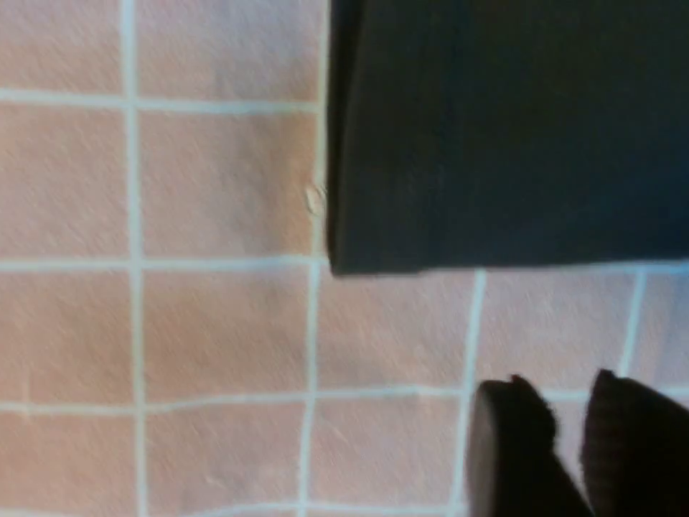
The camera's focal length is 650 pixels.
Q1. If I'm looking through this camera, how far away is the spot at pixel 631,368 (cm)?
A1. about 19.6 cm

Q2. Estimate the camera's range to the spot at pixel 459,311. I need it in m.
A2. about 0.181 m

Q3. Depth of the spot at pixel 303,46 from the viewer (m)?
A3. about 0.149 m

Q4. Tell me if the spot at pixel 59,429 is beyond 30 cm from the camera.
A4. no

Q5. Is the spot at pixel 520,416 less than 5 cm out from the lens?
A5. no

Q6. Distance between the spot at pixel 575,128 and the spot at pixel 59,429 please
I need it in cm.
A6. about 15.6 cm

